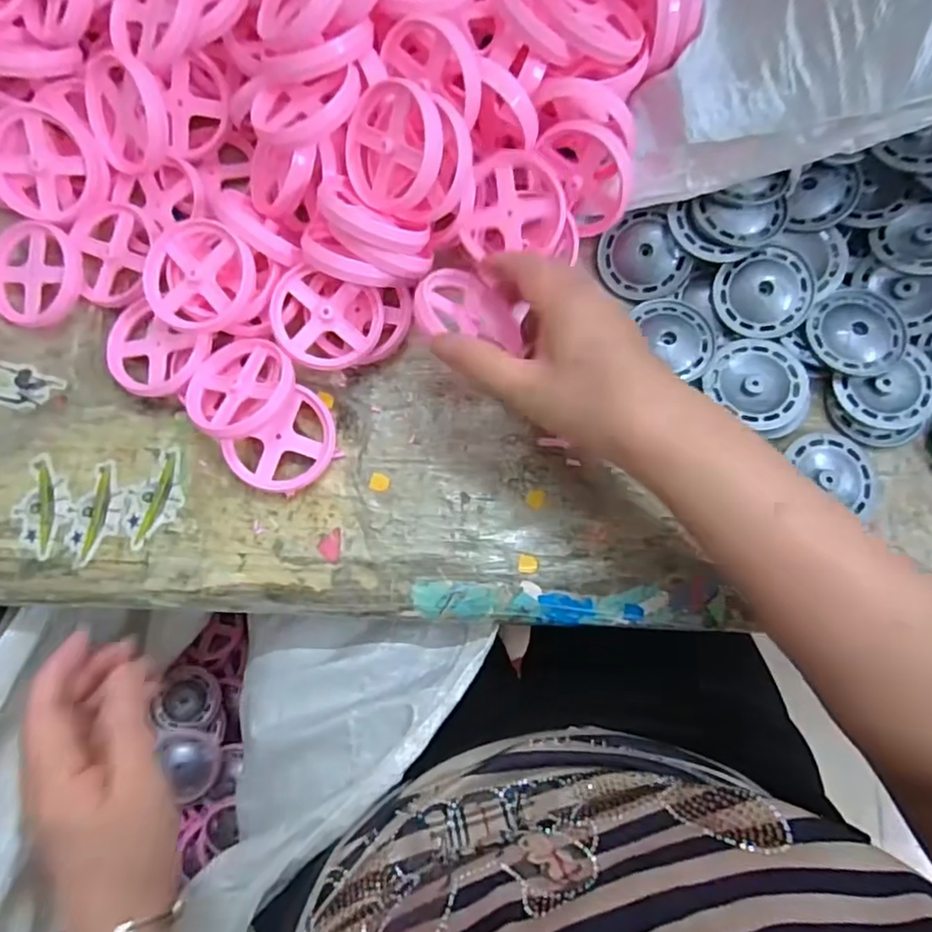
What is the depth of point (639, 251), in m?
0.381
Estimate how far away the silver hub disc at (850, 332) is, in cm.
36.4
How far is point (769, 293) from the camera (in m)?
0.364
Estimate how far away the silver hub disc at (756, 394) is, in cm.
36.3
